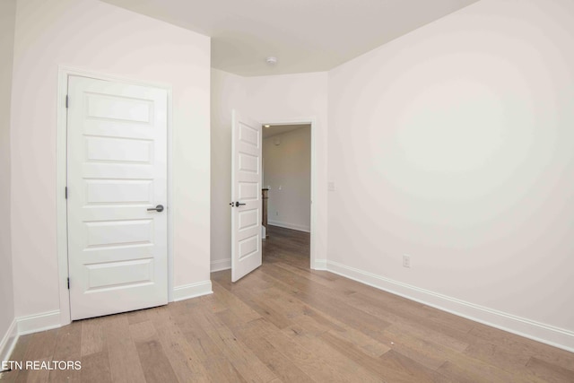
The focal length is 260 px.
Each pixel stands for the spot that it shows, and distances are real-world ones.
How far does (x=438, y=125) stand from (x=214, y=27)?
250 cm

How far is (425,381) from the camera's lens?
5.22ft

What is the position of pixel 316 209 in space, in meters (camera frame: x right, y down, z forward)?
(0.42, 0.26, 3.79)

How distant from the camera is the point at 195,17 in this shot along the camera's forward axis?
2.54 meters

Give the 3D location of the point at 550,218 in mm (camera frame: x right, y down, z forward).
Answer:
(2035, 208, 2016)

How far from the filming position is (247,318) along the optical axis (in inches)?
91.7

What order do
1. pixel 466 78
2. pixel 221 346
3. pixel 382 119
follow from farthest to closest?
pixel 382 119 → pixel 466 78 → pixel 221 346

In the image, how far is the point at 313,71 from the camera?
377 cm

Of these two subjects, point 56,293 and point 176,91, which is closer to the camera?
point 56,293

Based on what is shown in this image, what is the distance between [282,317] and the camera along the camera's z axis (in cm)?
237

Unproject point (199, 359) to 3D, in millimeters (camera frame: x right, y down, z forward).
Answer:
(-600, 1151, 1789)

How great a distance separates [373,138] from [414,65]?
0.86 meters

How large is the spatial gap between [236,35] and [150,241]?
236 centimetres

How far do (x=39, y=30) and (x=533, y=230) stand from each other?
14.1ft

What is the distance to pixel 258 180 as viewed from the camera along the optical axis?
151 inches

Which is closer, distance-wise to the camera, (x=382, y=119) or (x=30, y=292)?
(x=30, y=292)

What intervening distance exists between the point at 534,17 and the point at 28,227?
4.35 m

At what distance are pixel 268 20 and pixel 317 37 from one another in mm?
600

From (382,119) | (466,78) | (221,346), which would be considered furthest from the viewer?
(382,119)

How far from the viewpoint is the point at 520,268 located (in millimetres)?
2145

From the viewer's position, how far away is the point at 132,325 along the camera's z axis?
2.22 meters

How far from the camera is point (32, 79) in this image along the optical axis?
209cm
